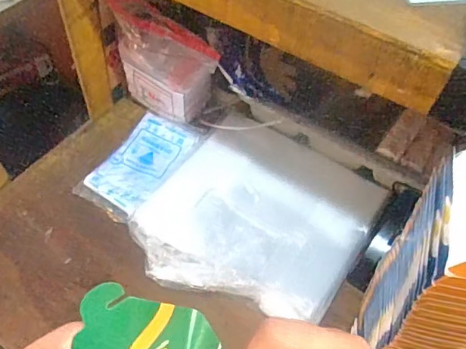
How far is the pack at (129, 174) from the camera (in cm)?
80.8
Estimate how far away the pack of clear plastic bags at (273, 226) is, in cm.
75.8
